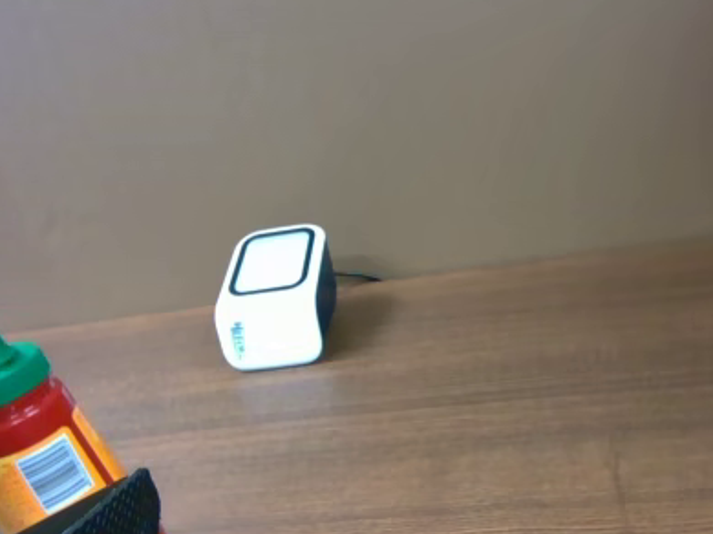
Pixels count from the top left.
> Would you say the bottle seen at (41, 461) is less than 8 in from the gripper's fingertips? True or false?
false
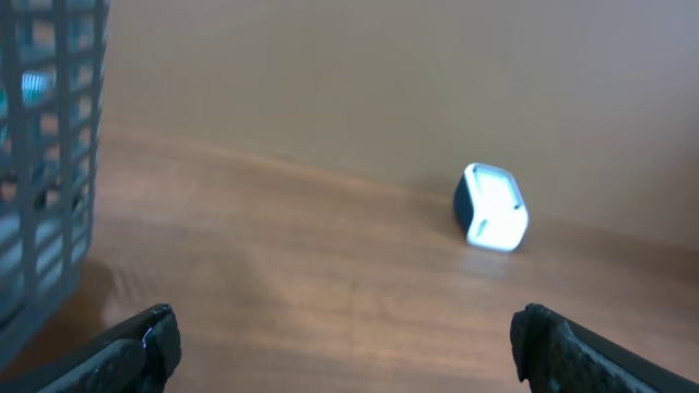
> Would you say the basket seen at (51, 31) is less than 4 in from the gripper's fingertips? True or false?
false
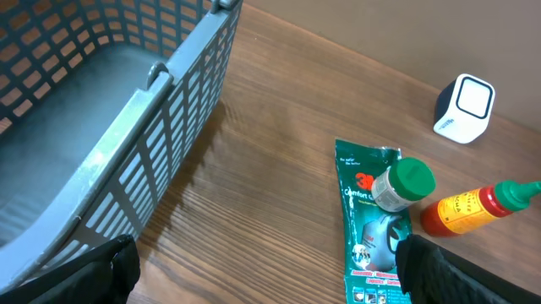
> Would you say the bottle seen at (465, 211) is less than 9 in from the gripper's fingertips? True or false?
false
